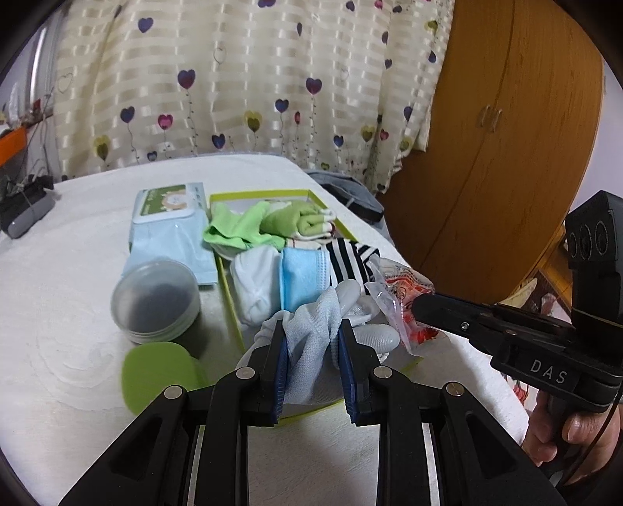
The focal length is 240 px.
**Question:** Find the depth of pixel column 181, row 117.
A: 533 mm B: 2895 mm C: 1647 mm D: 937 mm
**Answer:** A

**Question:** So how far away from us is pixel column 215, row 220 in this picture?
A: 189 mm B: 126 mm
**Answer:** A

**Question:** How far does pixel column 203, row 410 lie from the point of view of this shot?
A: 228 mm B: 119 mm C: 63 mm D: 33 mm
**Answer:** C

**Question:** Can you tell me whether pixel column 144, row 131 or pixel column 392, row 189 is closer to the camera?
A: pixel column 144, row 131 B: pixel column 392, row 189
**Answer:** A

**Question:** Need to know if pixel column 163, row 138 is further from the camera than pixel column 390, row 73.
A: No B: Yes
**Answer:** A

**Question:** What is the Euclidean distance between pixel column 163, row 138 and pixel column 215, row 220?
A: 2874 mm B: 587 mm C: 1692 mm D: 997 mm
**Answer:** B

